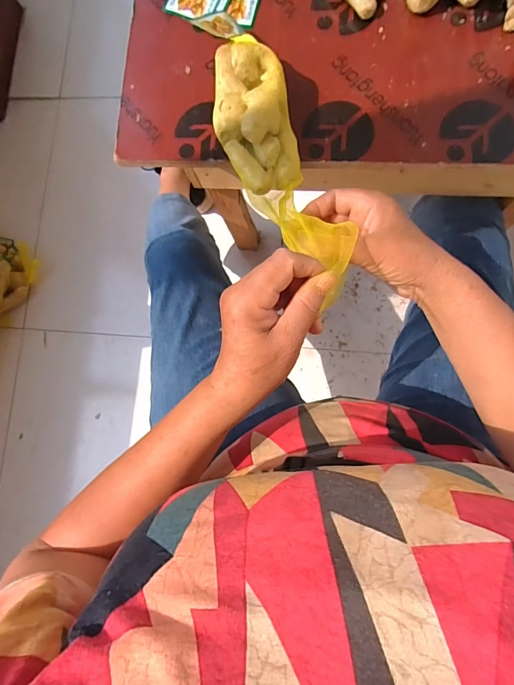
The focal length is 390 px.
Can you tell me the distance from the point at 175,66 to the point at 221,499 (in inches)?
17.89

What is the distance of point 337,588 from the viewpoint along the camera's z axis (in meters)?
0.173

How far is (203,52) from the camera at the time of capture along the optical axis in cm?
43.1

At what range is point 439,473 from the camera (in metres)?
0.219

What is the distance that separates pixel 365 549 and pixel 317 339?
2.230 ft

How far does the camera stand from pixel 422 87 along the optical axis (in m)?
0.397

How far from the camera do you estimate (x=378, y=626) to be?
16.2 cm

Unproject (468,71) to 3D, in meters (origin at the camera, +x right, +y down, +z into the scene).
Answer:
(0.215, -0.276, 0.395)

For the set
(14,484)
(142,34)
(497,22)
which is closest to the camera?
(497,22)

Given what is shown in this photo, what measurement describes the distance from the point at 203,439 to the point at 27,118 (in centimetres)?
118.2

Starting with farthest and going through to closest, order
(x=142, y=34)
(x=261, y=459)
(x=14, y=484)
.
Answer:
(x=14, y=484) > (x=142, y=34) > (x=261, y=459)

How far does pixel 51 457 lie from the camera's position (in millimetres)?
885

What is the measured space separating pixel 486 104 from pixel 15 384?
103.1 cm

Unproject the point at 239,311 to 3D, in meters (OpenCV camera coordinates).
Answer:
(-0.012, -0.021, 0.263)

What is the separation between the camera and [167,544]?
0.667ft

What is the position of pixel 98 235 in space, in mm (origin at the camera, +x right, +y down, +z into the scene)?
(-421, -285, 1033)

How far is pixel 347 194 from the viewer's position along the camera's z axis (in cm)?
34.3

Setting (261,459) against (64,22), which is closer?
(261,459)

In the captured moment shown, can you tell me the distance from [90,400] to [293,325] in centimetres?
76.5

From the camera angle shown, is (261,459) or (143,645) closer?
(143,645)

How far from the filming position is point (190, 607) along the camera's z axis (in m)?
0.176

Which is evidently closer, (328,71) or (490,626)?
(490,626)

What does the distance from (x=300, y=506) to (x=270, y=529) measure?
0.020m
